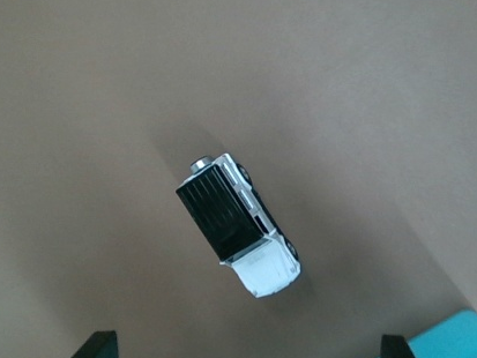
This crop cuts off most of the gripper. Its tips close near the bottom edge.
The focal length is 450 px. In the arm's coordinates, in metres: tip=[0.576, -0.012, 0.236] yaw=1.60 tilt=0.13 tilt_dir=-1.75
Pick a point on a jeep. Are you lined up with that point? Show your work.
Jeep: pixel (237, 226)
Where the gripper would land: (302, 225)
Gap right in the picture ~ -0.049 m
Gap up in the picture ~ 0.006 m
Picture right, in the arm's axes = (cos(yaw), sin(yaw)) = (cos(1.60), sin(1.60)) = (-0.029, 1.000)
Picture up, in the arm's axes = (-sin(yaw), cos(yaw)) = (-1.000, -0.029)
Move = gap right * picture right + gap up * picture up = -0.049 * (-0.029, 1.000) + 0.006 * (-1.000, -0.029) = (-0.005, -0.049) m
Target = tip + move = (0.576, -0.012) + (-0.005, -0.049) = (0.571, -0.061) m
Distance to move = sqrt((-0.005)**2 + (-0.049)**2) = 0.049 m
Lined up (within 0.02 m)? 0.049 >= 0.02, so no
